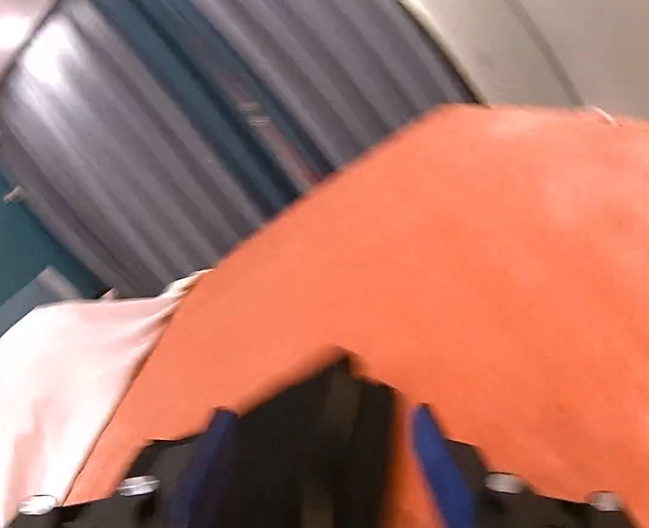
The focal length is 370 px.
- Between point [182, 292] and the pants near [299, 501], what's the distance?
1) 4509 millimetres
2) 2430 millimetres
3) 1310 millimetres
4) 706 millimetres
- 3) 1310 millimetres
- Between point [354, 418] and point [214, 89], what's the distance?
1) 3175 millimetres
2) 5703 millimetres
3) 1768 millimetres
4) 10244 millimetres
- 3) 1768 millimetres
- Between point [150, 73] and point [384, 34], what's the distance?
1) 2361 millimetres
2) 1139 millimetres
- 2) 1139 millimetres
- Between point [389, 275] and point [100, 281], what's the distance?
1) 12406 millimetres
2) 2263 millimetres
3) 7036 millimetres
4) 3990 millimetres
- 2) 2263 millimetres
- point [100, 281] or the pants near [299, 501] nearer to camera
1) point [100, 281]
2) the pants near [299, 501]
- 2) the pants near [299, 501]
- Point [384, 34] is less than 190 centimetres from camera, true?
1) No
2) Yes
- 2) Yes
